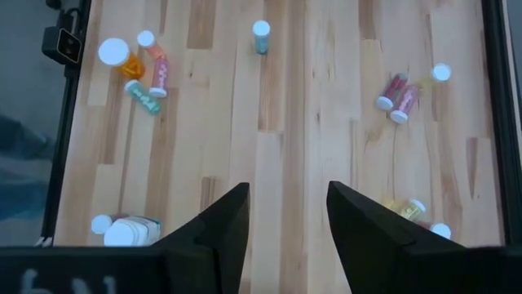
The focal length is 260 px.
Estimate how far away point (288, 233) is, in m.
0.420
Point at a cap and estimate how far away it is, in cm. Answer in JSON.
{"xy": [112, 50], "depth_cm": 39.8}
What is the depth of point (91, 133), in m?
0.445
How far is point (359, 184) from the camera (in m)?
0.432
